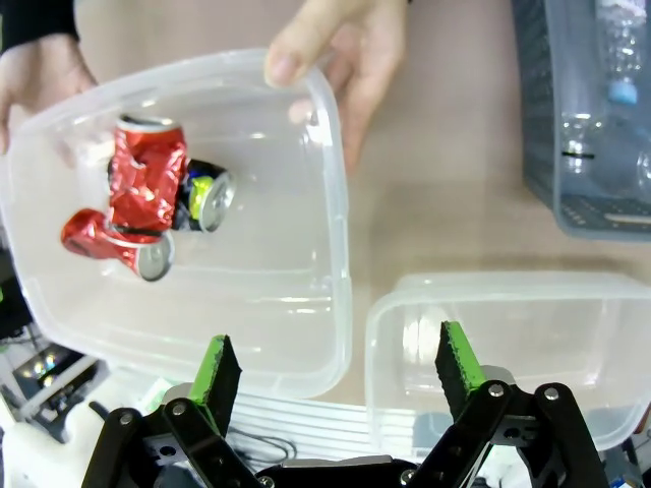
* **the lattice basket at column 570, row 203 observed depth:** 11.4 inches
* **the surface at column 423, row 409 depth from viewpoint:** 17.7 inches
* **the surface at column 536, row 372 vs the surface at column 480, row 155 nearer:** The surface at column 480, row 155
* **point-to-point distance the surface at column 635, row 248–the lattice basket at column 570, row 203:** 5.6 inches
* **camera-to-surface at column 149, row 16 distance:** 14.4 inches
